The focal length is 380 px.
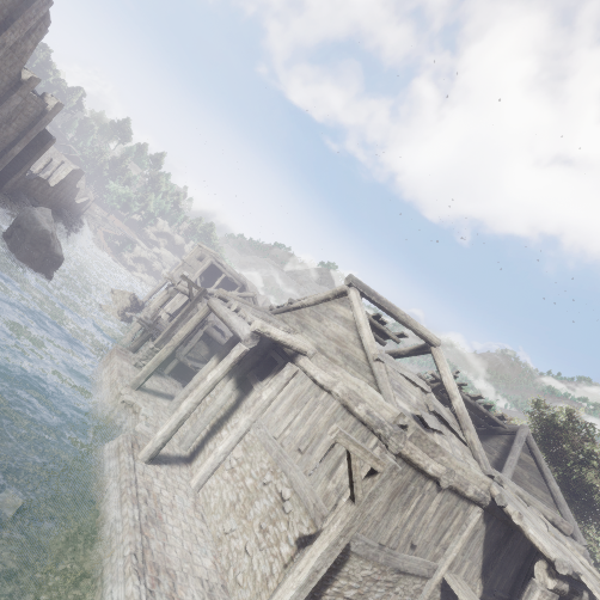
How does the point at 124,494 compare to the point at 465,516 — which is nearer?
the point at 124,494

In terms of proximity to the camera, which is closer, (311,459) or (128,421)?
(311,459)

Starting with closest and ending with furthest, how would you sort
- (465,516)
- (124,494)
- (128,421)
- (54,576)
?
(54,576) < (124,494) < (465,516) < (128,421)

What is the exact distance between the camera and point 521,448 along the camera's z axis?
61.8ft

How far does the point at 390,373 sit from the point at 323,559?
5.40 m

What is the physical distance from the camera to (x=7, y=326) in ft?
52.2

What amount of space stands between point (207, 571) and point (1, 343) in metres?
11.4

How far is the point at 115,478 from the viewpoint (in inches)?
407

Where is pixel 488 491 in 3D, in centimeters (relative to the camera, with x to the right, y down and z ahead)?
(568, 578, 1180)

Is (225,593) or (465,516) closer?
(225,593)

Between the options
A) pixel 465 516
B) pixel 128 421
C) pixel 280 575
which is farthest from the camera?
pixel 128 421

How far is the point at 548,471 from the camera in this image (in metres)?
18.6

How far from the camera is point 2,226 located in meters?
29.3

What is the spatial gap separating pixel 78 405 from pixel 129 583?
8.62 m

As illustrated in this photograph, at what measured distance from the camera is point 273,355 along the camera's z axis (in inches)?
563

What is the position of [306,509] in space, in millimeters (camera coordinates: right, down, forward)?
(156, 5126, 9523)

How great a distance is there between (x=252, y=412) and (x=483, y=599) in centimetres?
982

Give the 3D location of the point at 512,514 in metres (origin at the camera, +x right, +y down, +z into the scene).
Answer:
(5.99, 6.05, 11.06)

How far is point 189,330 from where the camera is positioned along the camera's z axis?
15.8m

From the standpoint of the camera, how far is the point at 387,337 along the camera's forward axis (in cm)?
1631

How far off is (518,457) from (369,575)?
1196cm

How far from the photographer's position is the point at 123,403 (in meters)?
14.6

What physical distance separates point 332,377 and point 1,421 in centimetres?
938
